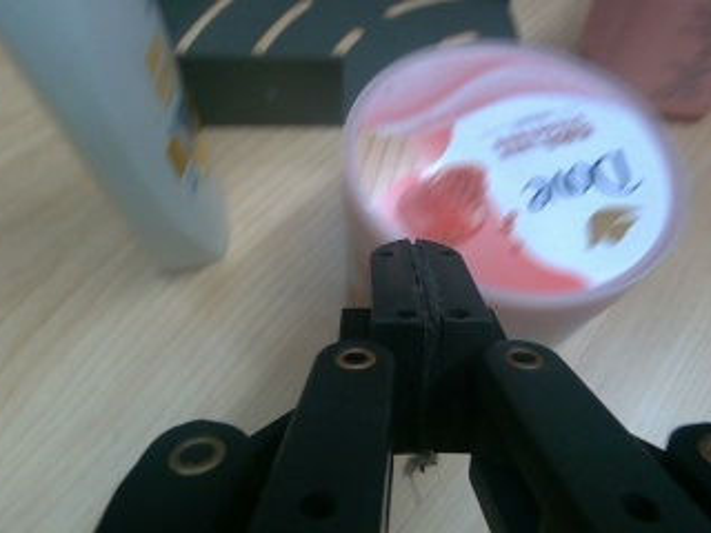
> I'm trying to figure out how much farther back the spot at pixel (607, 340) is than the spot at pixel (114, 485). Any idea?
0.026 m
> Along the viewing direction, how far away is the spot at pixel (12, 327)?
0.183 m
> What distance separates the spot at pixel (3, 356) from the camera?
0.178 m
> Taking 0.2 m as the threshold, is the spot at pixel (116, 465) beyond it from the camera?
no
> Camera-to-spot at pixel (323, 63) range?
0.208 m
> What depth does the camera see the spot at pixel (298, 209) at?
0.212 m
